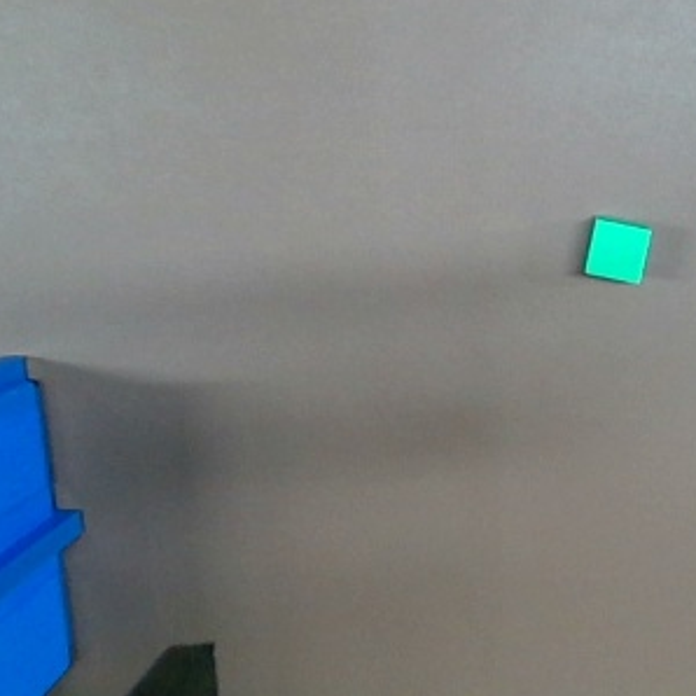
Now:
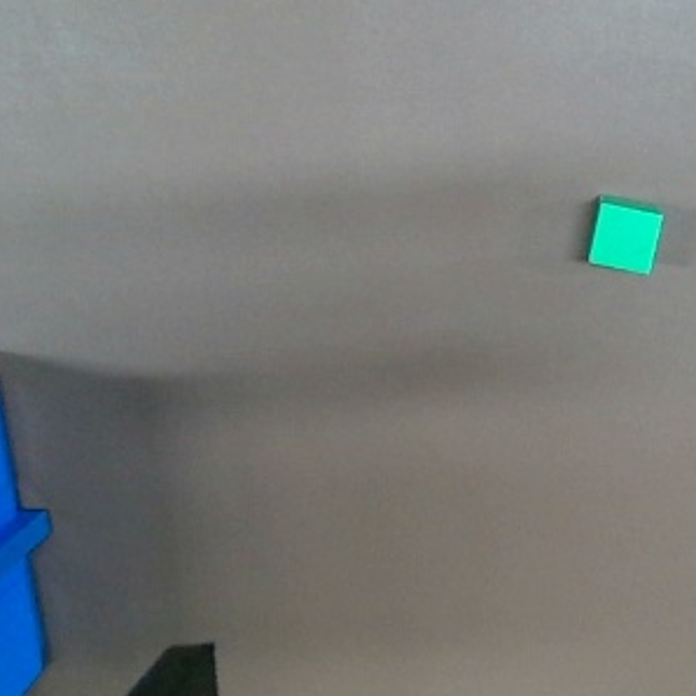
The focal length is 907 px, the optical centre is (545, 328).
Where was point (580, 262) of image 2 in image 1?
[577, 274]
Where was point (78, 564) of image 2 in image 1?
[106, 564]
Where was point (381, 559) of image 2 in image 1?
[392, 558]
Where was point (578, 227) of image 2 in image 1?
[574, 243]
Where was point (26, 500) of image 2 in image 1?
[62, 502]
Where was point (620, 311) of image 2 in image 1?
[614, 322]
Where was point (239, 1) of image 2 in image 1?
[275, 43]
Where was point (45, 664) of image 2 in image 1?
[72, 660]
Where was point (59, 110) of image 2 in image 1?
[110, 140]
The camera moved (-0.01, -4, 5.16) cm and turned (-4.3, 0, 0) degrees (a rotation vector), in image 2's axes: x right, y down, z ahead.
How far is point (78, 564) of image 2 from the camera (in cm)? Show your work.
In image 1: (106, 564)
Lens distortion: small
With the camera's turn undone = (106, 564) rotated by (4.3, 0, 0) degrees = (113, 493)
Disparity in y = 493 - 564 = -71 px
Pixels from centre = 493 - 328 = 165 px
Depth = (focal length * move down - pixels from centre * move ahead) / disparity = (907 * (-4) - 165 * 5.16) / (-71) = (-3628 - 851.4) / (-71) = -4479.4 / (-71) = 63.1 cm
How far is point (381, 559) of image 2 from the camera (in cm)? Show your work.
In image 1: (392, 558)
Lens distortion: small
With the camera's turn undone = (392, 558) rotated by (4.3, 0, 0) degrees = (394, 487)
Disparity in y = 487 - 559 = -72 px
Pixels from centre = 487 - 328 = 159 px
Depth = (focal length * move down - pixels from centre * move ahead) / disparity = (907 * (-4) - 159 * 5.16) / (-72) = (-3628 - 820.44) / (-72) = -4448.44 / (-72) = 61.8 cm
